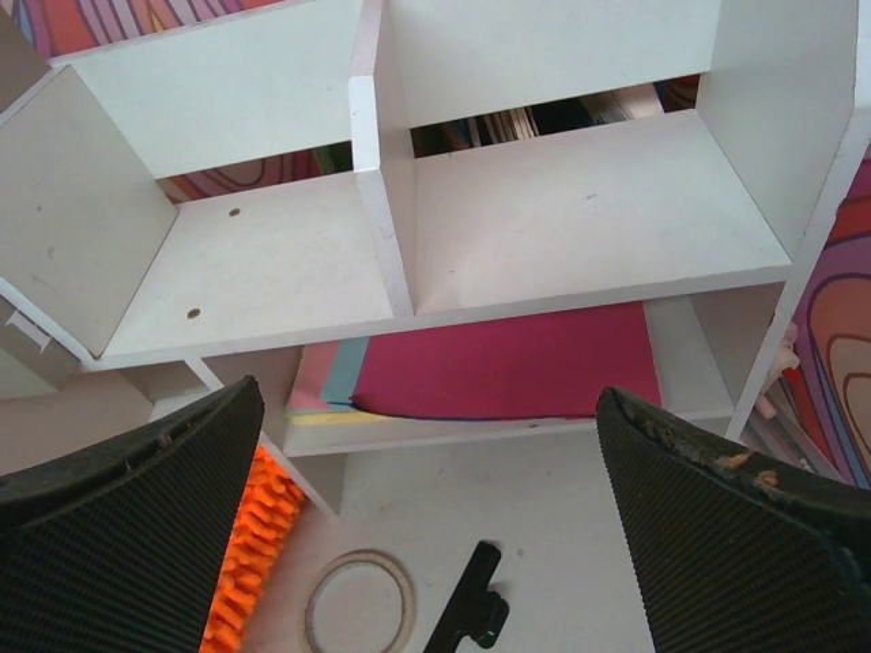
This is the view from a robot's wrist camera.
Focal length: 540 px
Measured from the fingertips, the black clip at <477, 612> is 31.7 cm away.
